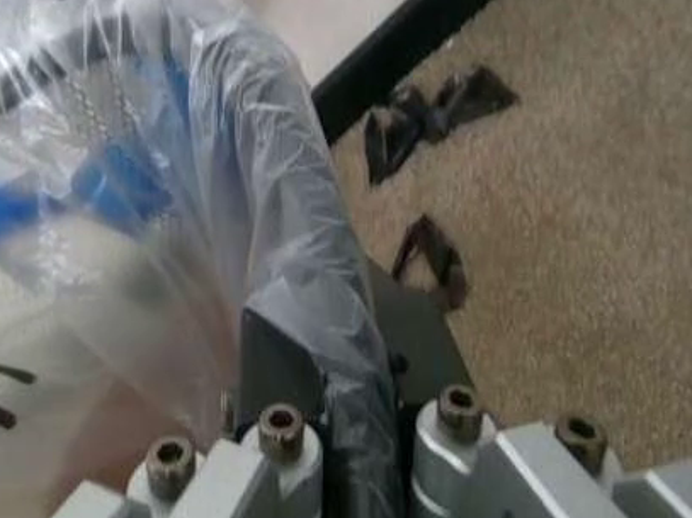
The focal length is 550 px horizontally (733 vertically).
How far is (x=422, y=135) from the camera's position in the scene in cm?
48.5

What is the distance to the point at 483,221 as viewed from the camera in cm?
43.5

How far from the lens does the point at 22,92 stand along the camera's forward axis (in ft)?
0.509

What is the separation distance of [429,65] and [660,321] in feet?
0.786

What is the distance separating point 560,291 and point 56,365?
1.044ft

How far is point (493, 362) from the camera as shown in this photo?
1.308ft

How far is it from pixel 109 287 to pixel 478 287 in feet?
0.962

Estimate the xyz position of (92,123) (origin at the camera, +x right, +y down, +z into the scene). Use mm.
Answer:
(-77, -31, 159)

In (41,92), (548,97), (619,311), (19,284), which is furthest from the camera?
(548,97)

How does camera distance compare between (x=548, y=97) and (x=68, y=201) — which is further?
(x=548, y=97)

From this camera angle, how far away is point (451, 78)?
0.485 meters

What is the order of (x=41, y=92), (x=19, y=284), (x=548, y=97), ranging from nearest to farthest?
(x=41, y=92), (x=19, y=284), (x=548, y=97)

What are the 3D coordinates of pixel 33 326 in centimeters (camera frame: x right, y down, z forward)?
(-11.6, 1.9, 19.1)

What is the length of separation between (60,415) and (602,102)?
0.381 meters

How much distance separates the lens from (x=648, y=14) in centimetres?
41.8

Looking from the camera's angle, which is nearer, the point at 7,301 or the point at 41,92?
the point at 41,92

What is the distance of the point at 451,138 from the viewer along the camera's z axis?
470 mm

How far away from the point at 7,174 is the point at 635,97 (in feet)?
1.284

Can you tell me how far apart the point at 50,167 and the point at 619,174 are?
35.8cm

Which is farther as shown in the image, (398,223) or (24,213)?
(398,223)

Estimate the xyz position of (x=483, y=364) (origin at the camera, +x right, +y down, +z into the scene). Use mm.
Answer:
(94, 55, 401)

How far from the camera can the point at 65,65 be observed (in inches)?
5.91

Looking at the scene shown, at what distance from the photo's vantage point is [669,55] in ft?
1.321
